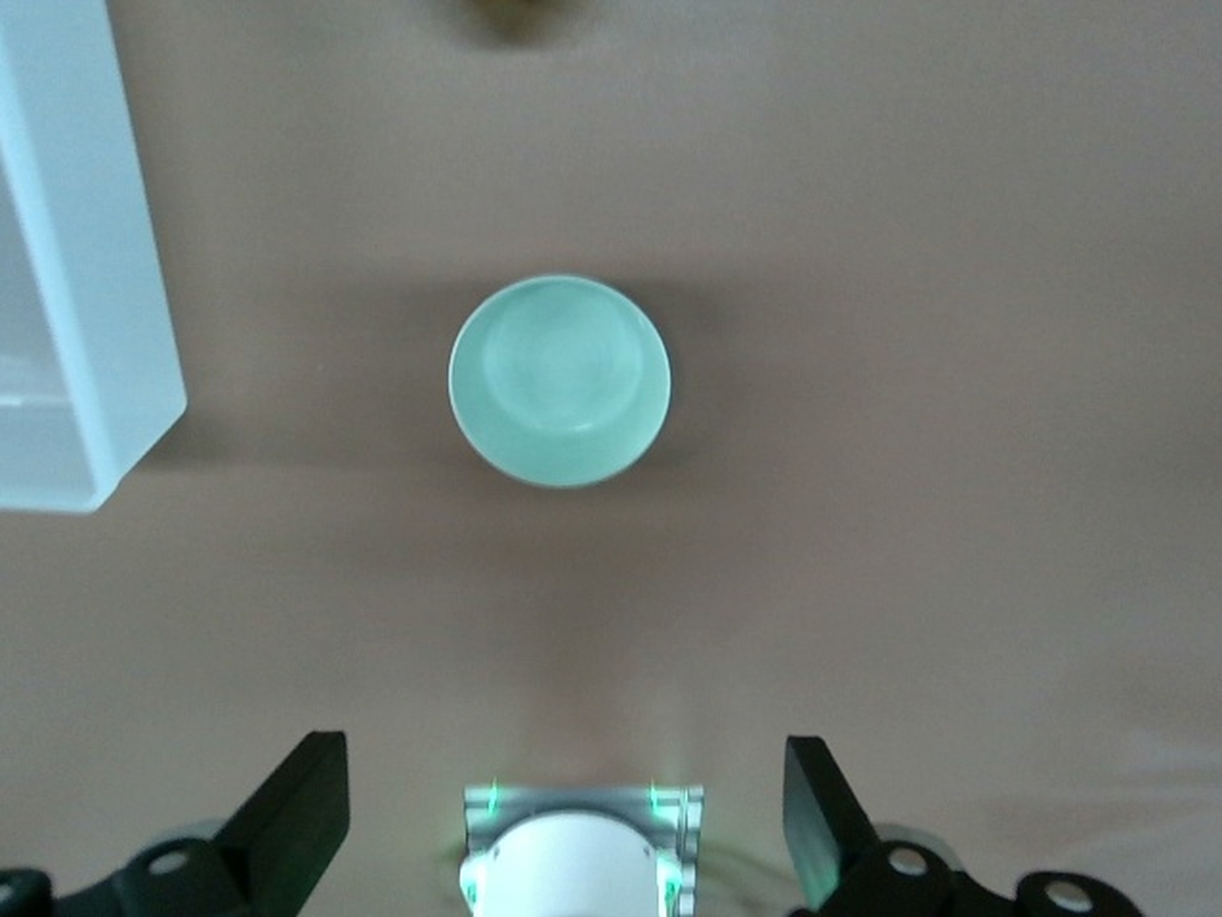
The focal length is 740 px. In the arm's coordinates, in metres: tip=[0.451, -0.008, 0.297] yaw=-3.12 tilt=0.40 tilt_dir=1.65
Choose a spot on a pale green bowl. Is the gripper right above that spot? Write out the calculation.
Pale green bowl: at (558, 363)
Where the gripper would land: (585, 334)
Gap right in the picture ≈ -0.016 m
Gap up in the picture ≈ -0.018 m
Picture right, in the arm's axes = (cos(yaw), sin(yaw)) = (cos(-3.12), sin(-3.12)) = (-1.000, -0.022)
Picture up, in the arm's axes = (-sin(yaw), cos(yaw)) = (0.022, -1.000)
Move = gap right · picture right + gap up · picture up = -0.016 · (-1.000, -0.022) + (-0.018) · (0.022, -1.000) = (0.016, 0.018) m
New position = tip + move = (0.451, -0.008) + (0.016, 0.018) = (0.467, 0.010) m
Distance to move = √(0.016² + 0.018²) = 0.024 m
Lined up (within 0.02 m)? 0.024 ≥ 0.02, so no
